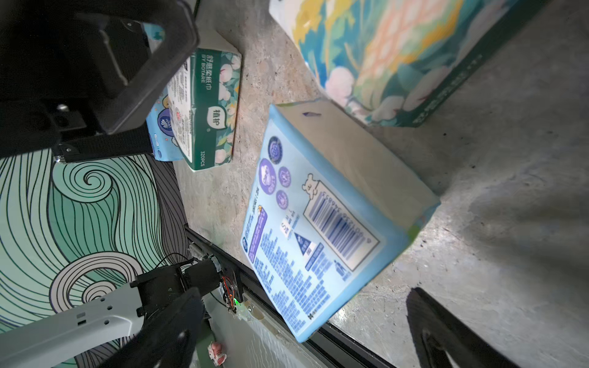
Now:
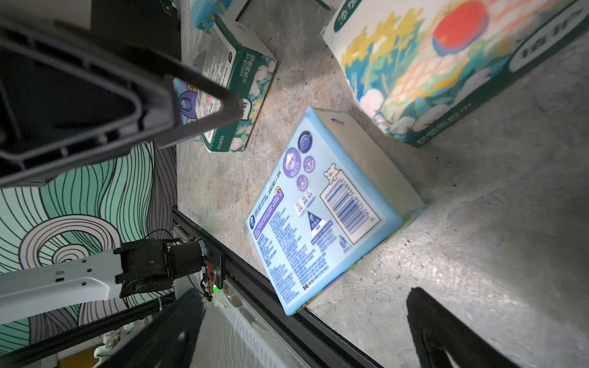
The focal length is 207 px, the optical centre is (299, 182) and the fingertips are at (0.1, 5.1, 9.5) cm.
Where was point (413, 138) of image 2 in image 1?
[407, 120]
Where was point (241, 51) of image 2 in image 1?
[195, 54]
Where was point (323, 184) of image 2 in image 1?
[304, 200]
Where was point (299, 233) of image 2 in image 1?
[291, 257]
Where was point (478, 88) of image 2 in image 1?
[490, 30]
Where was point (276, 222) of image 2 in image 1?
[266, 245]
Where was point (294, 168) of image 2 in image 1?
[270, 183]
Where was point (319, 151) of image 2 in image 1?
[292, 161]
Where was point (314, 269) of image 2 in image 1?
[315, 297]
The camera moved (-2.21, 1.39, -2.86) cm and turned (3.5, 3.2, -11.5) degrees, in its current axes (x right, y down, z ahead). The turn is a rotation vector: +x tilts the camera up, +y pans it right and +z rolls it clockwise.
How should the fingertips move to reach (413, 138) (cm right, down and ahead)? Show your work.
Same point in image 1: (407, 120)
Lens distortion: small
Without the rotation = (407, 120) rotated by (-3.5, -3.2, 11.5) degrees = (400, 156)
Disparity in y = 156 - 138 = 18 px
Pixels from centre = 156 - 182 = -26 px
Depth = (focal length * move down - pixels from centre * move ahead) / disparity = (207 * 1.39 - (-26) * (-2.86)) / 18 = (287.73 - 74.36) / 18 = 213.37 / 18 = 11.9 cm
Right of the camera ≈ 6.5 cm
Down from the camera ≈ -2.3 cm
From the fingertips = (right, down, depth) - fingertips = (6.5, -2.3, 11.9) - (0.1, 5.1, 9.5) = (6.4, -7.4, 2.4) cm
Between the fingers? no
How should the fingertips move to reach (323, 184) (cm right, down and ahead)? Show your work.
Same point in image 1: (304, 200)
Lens distortion: small
Without the rotation = (304, 200) rotated by (-3.5, -3.2, 11.5) degrees = (288, 212)
Disparity in x = 288 - 323 = -35 px
Pixels from centre = 288 - 299 = -11 px
Depth = (focal length * move right - pixels from centre * move ahead) / disparity = (207 * (-2.21) - (-11) * (-2.86)) / (-35) = (-457.47 - 31.46) / (-35) = -488.93 / (-35) = 14.0 cm
Right of the camera = (x - centre x) * depth / focal length = (323 - 299) * 14.0 / 207 = 1.6 cm
Down from the camera = (y - centre y) * depth / focal length = (184 - 182) * 14.0 / 207 = 0.1 cm
From the fingertips = (right, down, depth) - fingertips = (1.6, 0.1, 14.0) - (0.1, 5.1, 9.5) = (1.5, -5.0, 4.5) cm
Between the fingers? no
